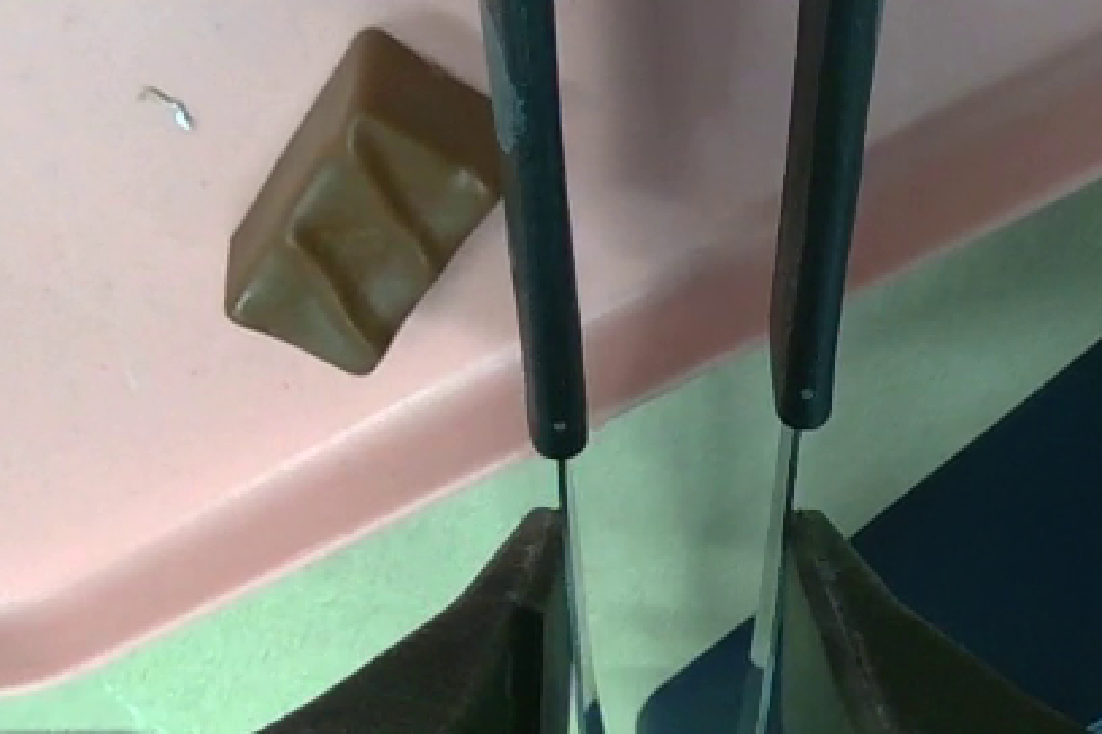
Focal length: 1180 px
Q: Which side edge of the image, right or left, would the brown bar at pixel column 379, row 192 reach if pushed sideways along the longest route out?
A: right
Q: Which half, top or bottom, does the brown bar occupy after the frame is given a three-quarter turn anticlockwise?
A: top
